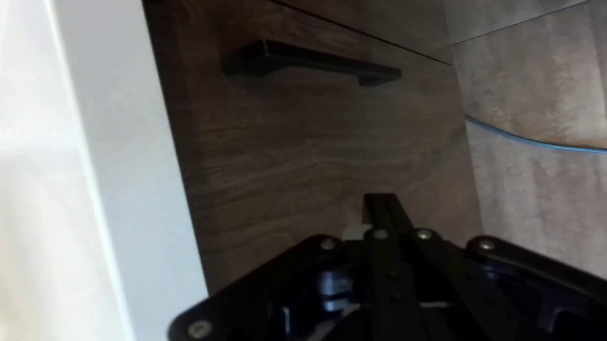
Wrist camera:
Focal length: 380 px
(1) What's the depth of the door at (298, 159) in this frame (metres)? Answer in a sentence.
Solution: The door at (298, 159) sits 0.289 m from the camera.
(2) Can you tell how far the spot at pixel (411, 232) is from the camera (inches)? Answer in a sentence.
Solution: The camera sees the spot at pixel (411, 232) at a depth of 5.0 in.
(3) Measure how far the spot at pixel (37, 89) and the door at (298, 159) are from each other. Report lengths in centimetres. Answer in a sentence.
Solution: The estimated distance from the door at (298, 159) to the spot at pixel (37, 89) is 17.4 cm.
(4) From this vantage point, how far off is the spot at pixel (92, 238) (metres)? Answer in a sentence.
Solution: From where the picture was taken, the spot at pixel (92, 238) is about 0.143 m away.
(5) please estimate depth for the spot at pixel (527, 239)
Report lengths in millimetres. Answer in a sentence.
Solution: The estimated depth of the spot at pixel (527, 239) from the camera is 866 mm.
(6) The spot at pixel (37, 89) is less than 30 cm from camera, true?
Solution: Yes
